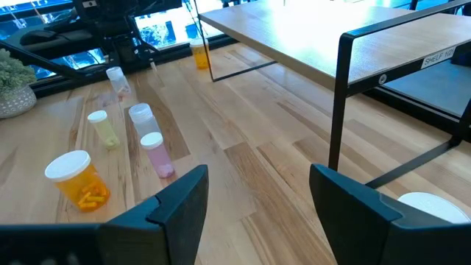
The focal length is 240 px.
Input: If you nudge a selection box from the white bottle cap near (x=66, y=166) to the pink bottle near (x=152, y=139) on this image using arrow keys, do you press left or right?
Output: Right
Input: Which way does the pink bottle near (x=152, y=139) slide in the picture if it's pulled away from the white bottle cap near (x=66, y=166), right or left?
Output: Right
